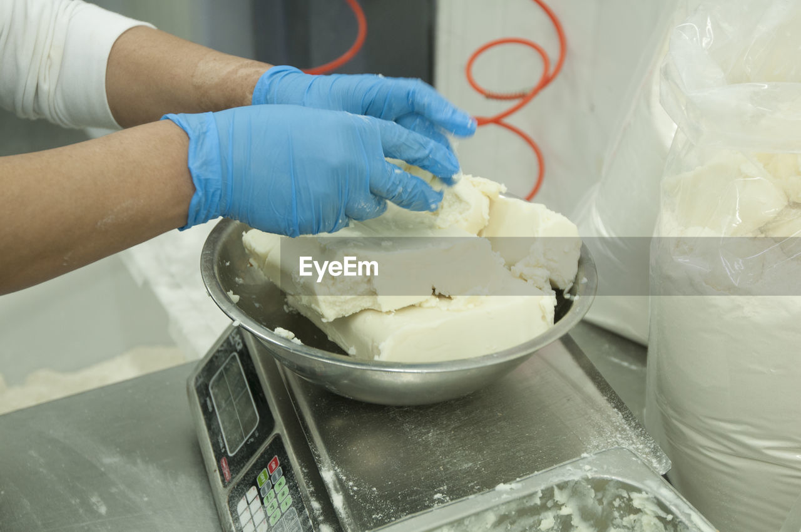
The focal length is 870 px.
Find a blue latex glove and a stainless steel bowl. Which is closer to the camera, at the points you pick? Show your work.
Blue latex glove: at (305, 168), depth: about 63.7 cm
Stainless steel bowl: at (345, 367), depth: about 57.2 cm
Depths: 57.2 < 63.7
Answer: stainless steel bowl
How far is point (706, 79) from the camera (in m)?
0.609
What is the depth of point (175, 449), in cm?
73.3
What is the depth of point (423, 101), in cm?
69.1
